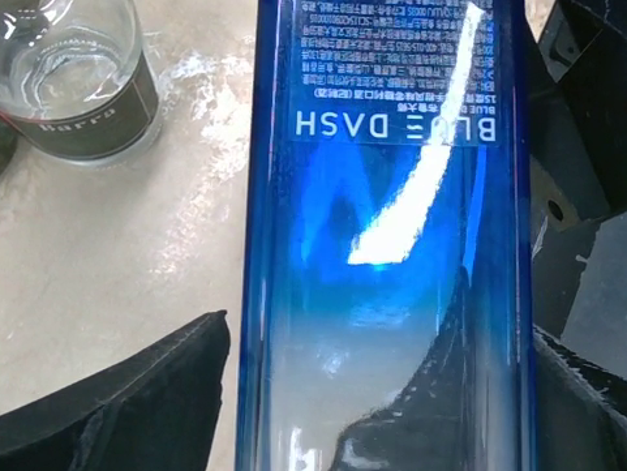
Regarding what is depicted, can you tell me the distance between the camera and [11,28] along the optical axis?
0.856ft

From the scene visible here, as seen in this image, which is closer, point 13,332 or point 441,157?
point 441,157

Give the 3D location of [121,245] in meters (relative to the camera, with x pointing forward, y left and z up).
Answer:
(0.407, 0.130, -0.007)

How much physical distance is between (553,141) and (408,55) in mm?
69

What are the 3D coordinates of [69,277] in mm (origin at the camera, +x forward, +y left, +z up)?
(400, 160, -28)

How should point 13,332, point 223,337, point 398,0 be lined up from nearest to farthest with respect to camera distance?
point 398,0
point 223,337
point 13,332

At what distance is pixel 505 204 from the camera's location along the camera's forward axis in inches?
4.35

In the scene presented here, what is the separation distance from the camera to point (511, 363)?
0.107m

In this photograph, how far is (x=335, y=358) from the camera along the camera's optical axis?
4.34 inches

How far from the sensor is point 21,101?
28.6 centimetres

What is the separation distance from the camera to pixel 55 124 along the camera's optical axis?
30.7 centimetres

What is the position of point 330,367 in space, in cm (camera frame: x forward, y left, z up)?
(11.0, -0.4, -2.6)

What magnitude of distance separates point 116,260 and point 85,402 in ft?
1.074

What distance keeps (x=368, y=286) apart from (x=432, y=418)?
0.029 m

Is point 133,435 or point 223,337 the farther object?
point 223,337

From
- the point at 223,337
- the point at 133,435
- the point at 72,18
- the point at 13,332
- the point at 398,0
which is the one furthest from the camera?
the point at 13,332

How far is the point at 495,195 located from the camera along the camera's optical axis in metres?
0.111

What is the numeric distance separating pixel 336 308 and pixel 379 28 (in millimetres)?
59

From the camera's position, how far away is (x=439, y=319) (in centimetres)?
10.9

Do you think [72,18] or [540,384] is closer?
[540,384]

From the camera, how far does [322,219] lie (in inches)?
4.43

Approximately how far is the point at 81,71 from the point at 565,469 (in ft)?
0.897

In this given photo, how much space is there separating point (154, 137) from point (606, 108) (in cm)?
33.2
